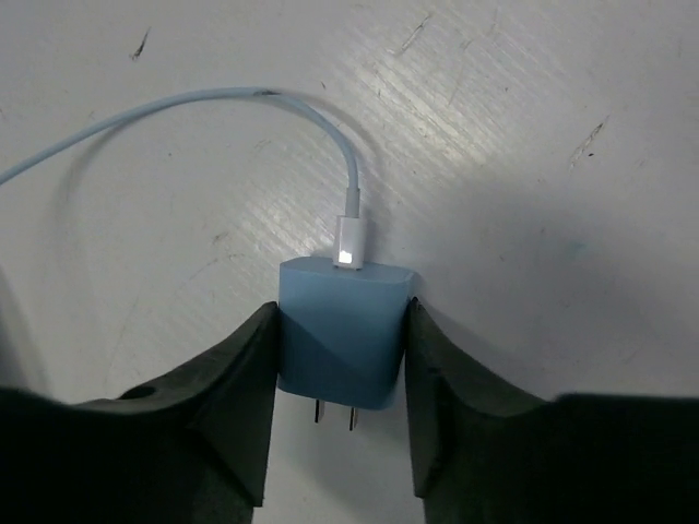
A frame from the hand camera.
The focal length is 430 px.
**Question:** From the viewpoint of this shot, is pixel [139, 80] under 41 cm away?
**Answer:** yes

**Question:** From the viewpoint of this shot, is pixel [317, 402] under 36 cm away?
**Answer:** yes

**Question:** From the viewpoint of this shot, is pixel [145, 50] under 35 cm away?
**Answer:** yes

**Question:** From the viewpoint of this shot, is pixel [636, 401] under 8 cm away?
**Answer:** yes

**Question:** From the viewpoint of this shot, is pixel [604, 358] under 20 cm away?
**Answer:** yes

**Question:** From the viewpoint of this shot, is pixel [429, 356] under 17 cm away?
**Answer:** yes

